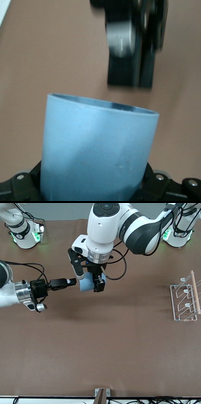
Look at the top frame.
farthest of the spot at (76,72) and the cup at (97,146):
the spot at (76,72)
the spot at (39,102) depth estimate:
0.516 m
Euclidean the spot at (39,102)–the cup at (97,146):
0.464 m
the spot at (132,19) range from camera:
0.171 m
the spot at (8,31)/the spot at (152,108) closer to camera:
the spot at (152,108)
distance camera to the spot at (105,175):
0.098 m
